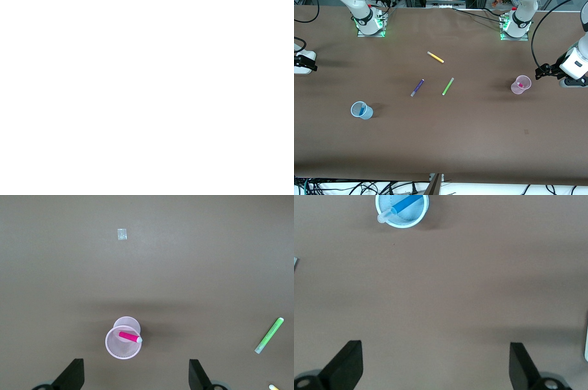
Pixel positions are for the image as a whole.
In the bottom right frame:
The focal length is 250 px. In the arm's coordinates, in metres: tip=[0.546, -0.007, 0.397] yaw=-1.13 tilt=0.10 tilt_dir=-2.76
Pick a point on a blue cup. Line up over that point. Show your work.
Blue cup: pixel (402, 202)
Spot straight below the gripper: (449, 245)
Gap right in the picture ≈ -0.085 m
Gap up in the picture ≈ 0.093 m
Picture right, in the arm's axes = (cos(yaw), sin(yaw)) = (cos(-1.13), sin(-1.13)) = (0.427, -0.904)
Picture up, in the arm's axes = (-sin(yaw), cos(yaw)) = (0.904, 0.427)
Move = gap right × picture right + gap up × picture up = -0.085 × (0.427, -0.904) + 0.093 × (0.904, 0.427) = (0.048, 0.117) m
Target = tip + move = (0.546, -0.007) + (0.048, 0.117) = (0.594, 0.110) m
Distance to move = √(0.048² + 0.117²) = 0.126 m
Lined up already (within 0.02 m)? 0.126 ≥ 0.02, so no
